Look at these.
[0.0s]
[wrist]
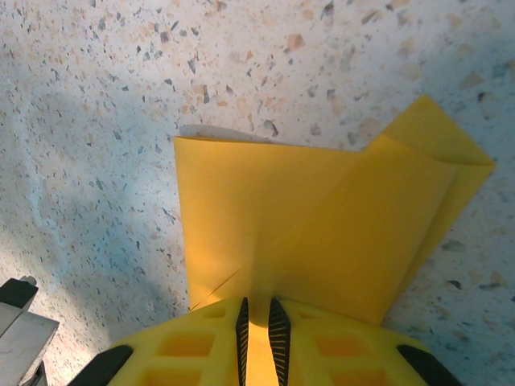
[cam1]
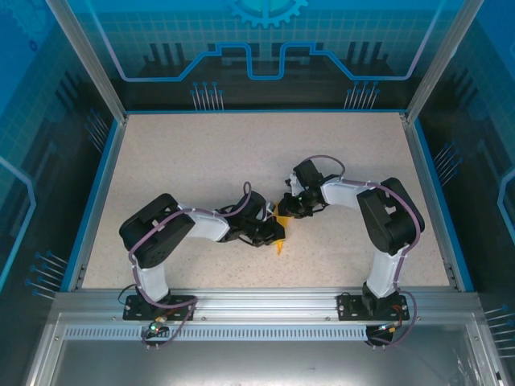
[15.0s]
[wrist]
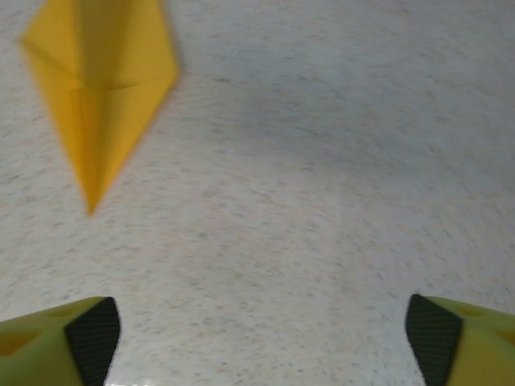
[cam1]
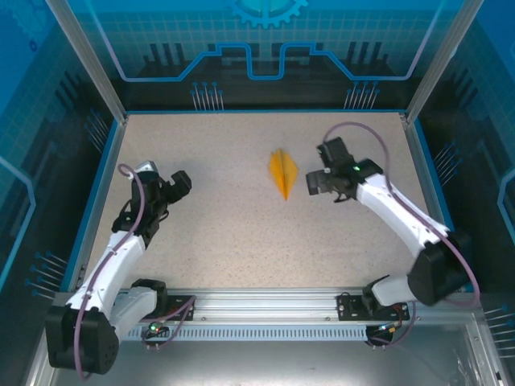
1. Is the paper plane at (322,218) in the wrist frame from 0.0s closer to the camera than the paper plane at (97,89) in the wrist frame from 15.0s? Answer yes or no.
yes
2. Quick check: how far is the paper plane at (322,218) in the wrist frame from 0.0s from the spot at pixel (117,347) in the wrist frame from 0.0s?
51 mm
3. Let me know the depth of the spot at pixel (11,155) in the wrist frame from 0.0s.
167 mm
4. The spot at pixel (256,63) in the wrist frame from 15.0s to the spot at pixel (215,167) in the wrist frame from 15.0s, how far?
96 mm
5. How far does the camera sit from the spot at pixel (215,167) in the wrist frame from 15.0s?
255 mm
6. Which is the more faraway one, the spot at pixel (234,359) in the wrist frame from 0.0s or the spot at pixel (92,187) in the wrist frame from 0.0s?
the spot at pixel (92,187) in the wrist frame from 0.0s
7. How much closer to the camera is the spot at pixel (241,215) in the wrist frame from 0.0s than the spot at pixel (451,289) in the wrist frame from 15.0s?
182 mm
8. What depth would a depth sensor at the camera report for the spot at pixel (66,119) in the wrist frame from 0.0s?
127 mm
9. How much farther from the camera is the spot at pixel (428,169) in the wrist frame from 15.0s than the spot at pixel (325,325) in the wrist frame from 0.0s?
205 mm
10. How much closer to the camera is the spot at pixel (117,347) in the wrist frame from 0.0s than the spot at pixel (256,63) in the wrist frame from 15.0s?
205 mm
